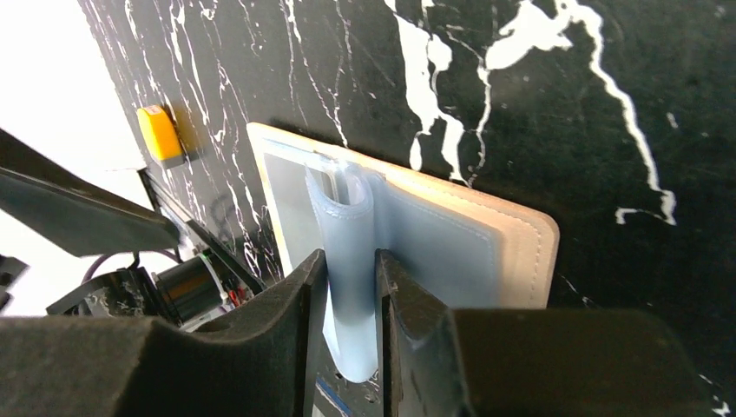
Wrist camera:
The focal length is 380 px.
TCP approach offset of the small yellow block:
19.4cm
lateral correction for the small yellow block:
17.9cm to the left
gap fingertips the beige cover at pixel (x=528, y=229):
7.4cm
